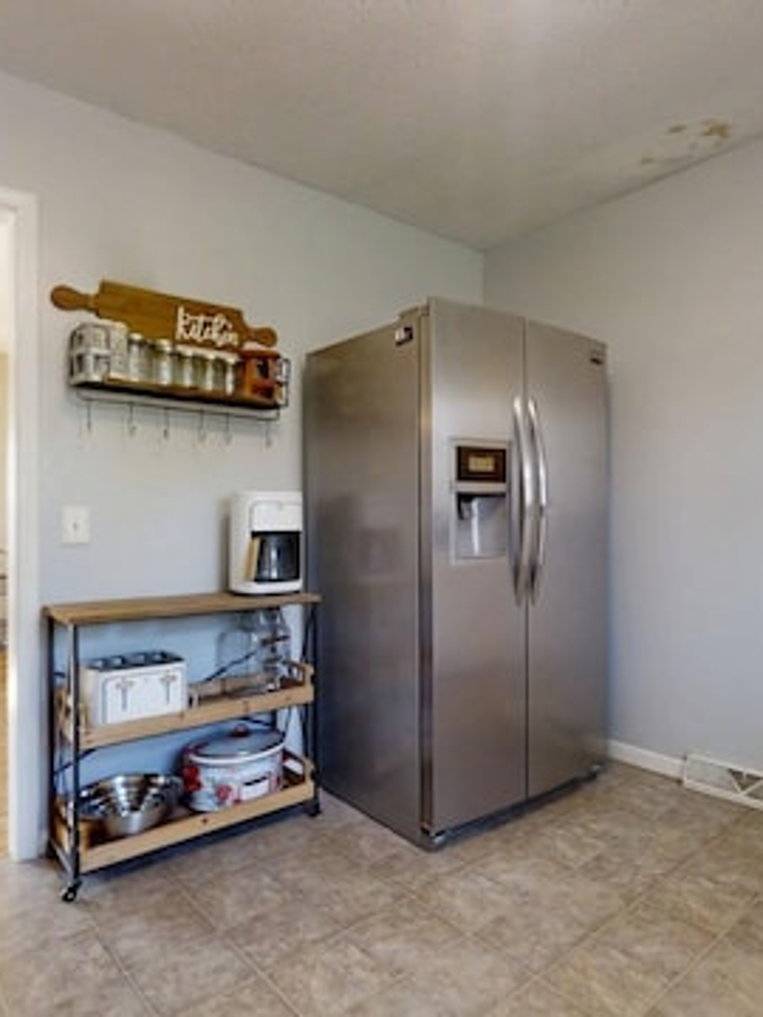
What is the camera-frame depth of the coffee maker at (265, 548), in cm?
245.5
